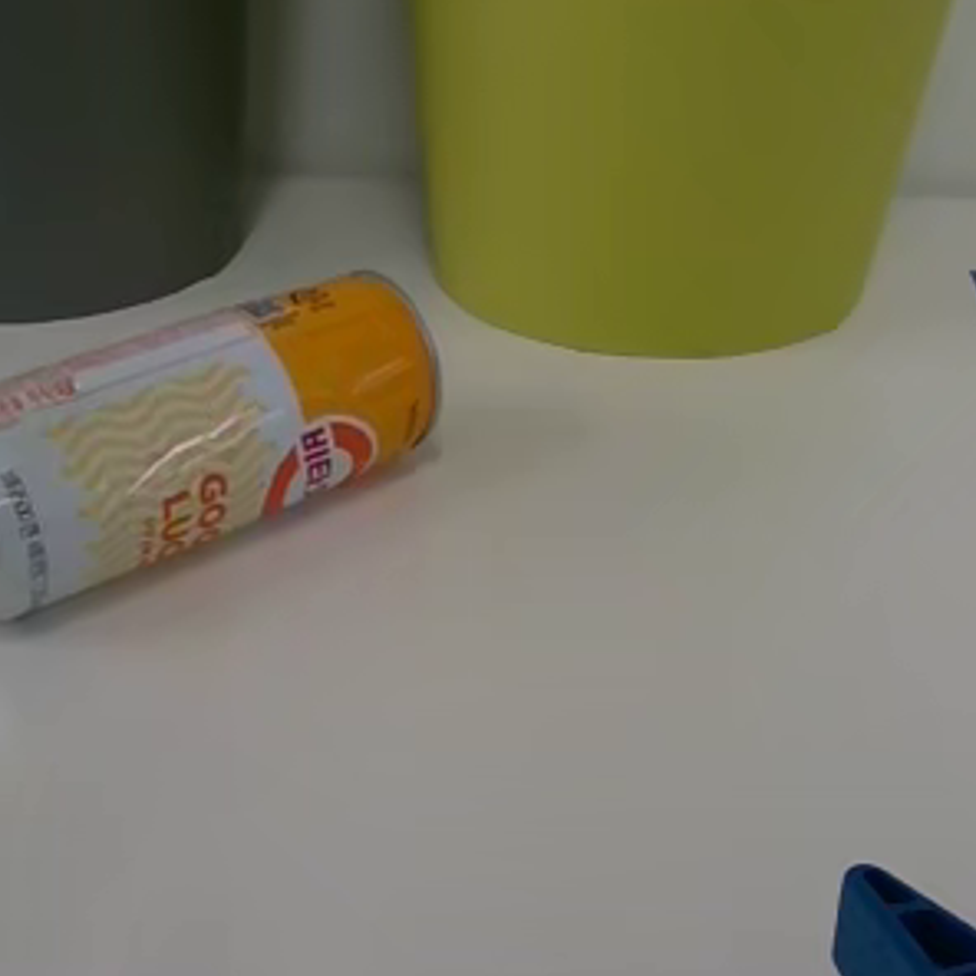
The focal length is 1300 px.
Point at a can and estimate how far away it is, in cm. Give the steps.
Position in the image: (173, 446)
Edge pixels: (136, 334), (213, 544)
Size in the image = √((213 - 136)² + (544 - 334)²) = 224 px
Real size ≈ 5.5 cm
Depth = focal length · real size / size in the image = 1300 · 5.5 / 224 = 31.9 cm
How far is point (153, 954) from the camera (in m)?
0.228
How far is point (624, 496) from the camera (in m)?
0.353
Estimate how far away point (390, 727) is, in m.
0.277
